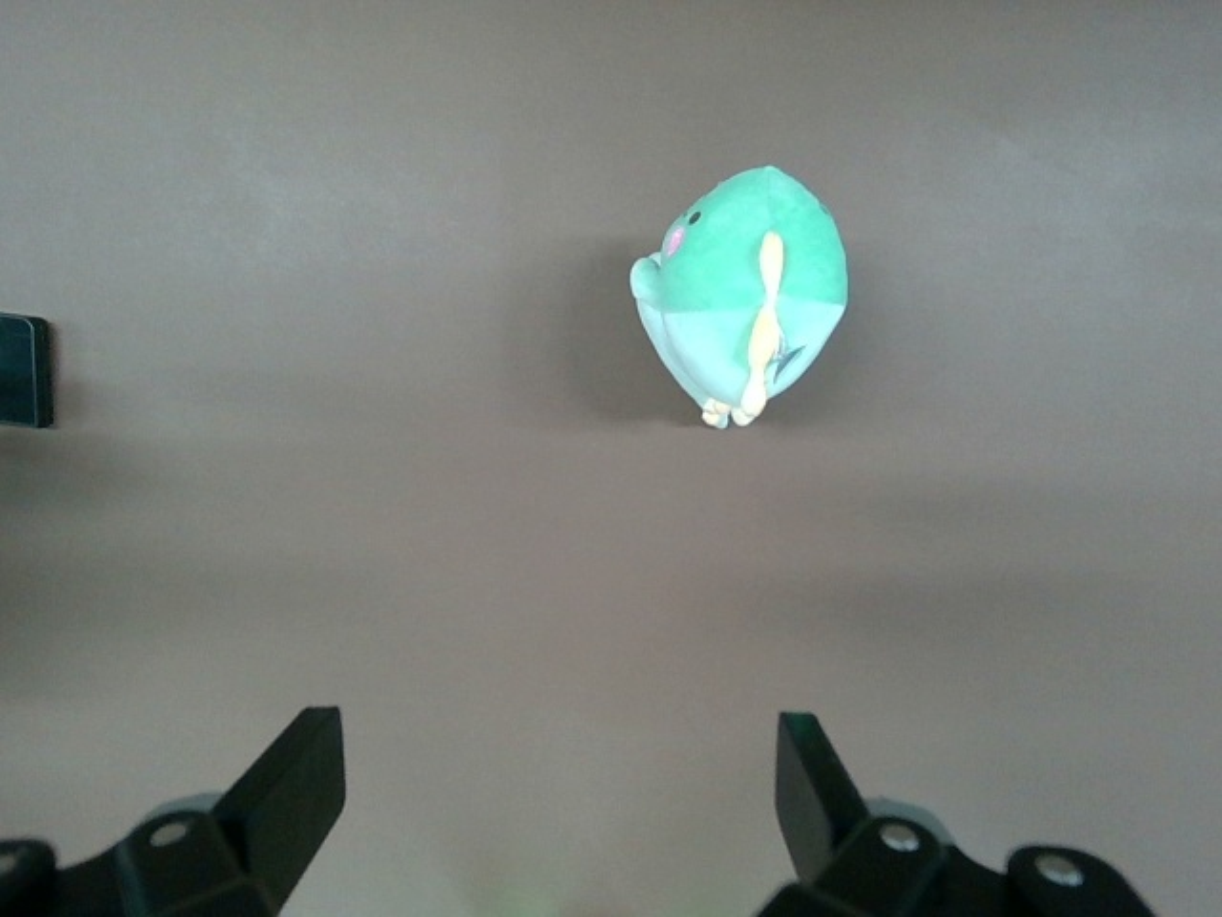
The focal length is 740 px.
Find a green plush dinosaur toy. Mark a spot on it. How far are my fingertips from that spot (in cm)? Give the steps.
Where the fingertips would meet: at (567, 730), depth ~ 16.4 cm
Green plush dinosaur toy: at (751, 289), depth ~ 38.2 cm
Ahead = object depth - fingertip depth = 38.2 - 16.4 = 21.8 cm
Right of the fingertips ~ 8.1 cm
Down from the fingertips ~ -14.9 cm
Straight-line distance = sqrt(ahead**2 + right**2 + down**2) = sqrt(21.8**2 + 8.1**2 + (-14.9)**2) = 27.6 cm
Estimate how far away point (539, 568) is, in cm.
58.9
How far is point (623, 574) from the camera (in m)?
0.588
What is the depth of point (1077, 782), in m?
0.611
